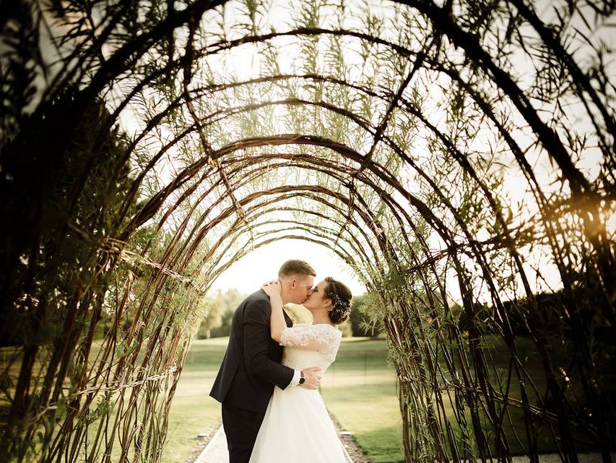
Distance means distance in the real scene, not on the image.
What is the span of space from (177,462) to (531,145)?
6.04m

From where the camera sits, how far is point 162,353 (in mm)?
3666

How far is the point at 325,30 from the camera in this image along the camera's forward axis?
205cm

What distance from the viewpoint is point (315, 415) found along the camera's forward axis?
10.8ft

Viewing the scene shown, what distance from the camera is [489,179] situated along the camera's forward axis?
2099 millimetres

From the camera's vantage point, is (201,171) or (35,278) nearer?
(35,278)

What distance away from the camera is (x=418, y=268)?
8.84 feet

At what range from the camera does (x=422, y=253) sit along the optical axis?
3173mm

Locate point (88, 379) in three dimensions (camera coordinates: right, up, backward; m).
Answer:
(-1.19, -0.80, -2.29)

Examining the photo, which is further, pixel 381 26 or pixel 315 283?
pixel 315 283

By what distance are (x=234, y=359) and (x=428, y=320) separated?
61.6 inches

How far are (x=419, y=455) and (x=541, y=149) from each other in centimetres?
308

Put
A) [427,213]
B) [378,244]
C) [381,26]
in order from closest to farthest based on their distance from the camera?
[381,26], [427,213], [378,244]

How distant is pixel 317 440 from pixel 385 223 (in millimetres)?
1827

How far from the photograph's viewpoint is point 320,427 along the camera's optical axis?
3.25m

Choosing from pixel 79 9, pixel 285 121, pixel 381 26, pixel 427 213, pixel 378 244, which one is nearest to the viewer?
pixel 79 9

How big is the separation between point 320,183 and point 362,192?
45 centimetres

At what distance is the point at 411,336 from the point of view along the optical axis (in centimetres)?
324

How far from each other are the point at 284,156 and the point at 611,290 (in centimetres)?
231

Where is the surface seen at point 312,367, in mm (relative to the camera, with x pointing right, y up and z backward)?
(34, -1092, -3453)

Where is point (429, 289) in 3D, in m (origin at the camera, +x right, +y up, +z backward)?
(0.78, -0.37, -2.77)

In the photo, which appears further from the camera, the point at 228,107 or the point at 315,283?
the point at 315,283

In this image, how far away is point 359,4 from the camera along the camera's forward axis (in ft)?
6.70
